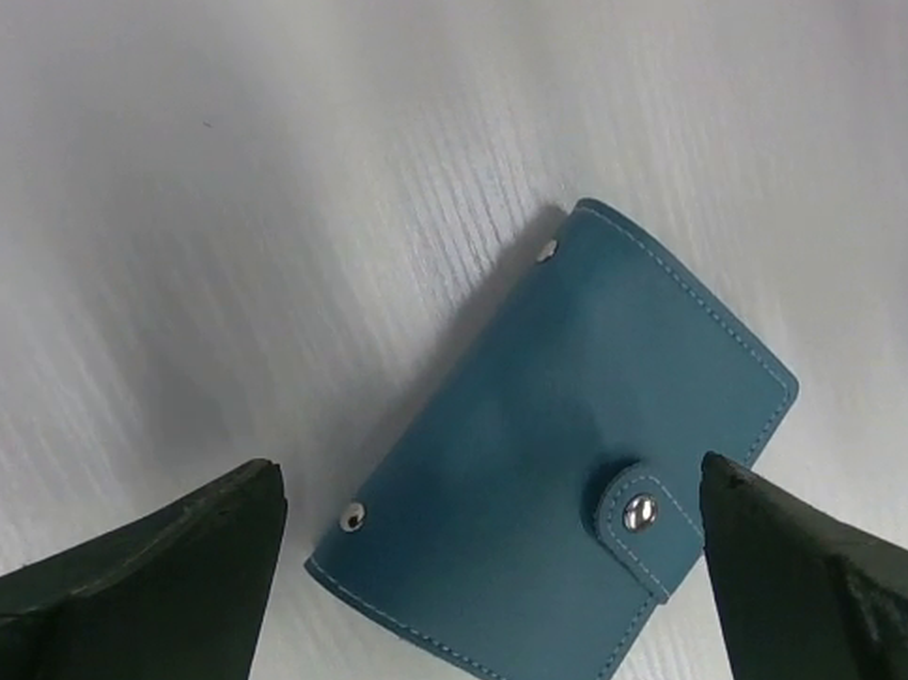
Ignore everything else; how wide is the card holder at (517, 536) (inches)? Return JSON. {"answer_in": 4.1}
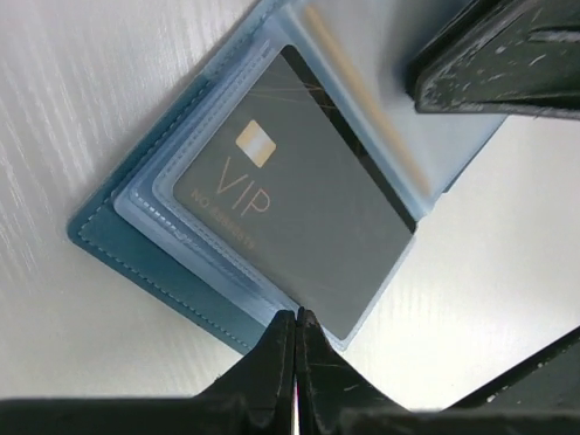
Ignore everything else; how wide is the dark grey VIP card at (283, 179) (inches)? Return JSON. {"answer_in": 2.1}
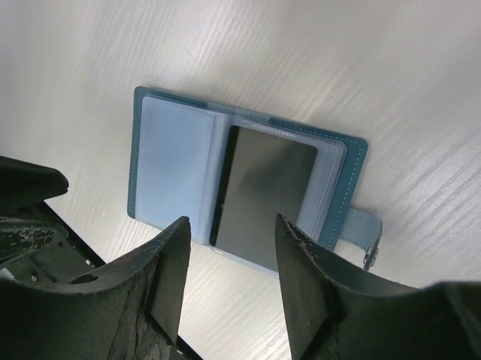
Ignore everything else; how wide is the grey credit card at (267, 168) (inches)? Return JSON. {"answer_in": 2.1}
